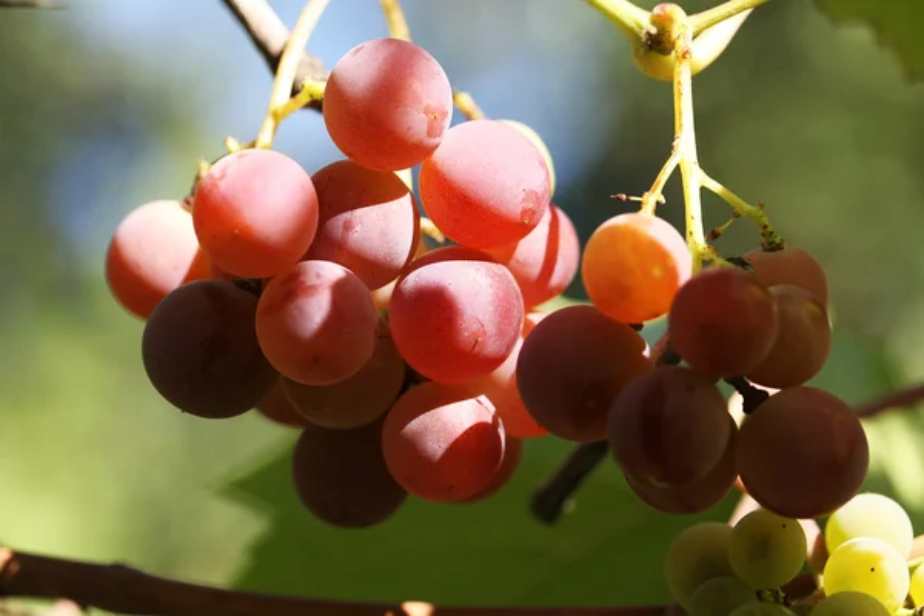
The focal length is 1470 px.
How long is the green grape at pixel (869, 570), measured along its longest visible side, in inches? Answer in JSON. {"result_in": 0.5}
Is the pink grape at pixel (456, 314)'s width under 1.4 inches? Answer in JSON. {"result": true}
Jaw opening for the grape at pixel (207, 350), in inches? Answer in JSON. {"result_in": 0.8}
